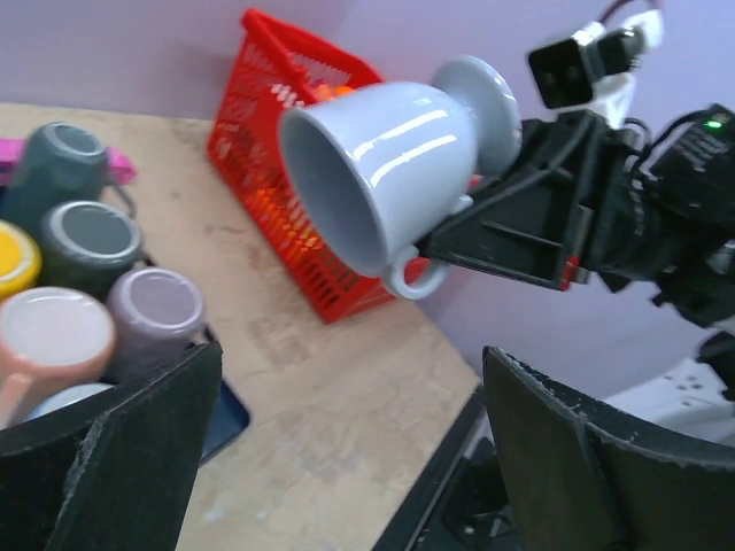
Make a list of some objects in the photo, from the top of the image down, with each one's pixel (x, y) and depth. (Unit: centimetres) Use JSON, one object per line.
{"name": "red plastic basket", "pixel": [278, 67], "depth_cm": 60.4}
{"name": "mauve mug", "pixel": [86, 246], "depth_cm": 39.6}
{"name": "yellow mug", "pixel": [20, 255], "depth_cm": 35.5}
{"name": "mauve mug", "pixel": [156, 312], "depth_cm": 39.9}
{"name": "pink mug", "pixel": [53, 340], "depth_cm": 32.5}

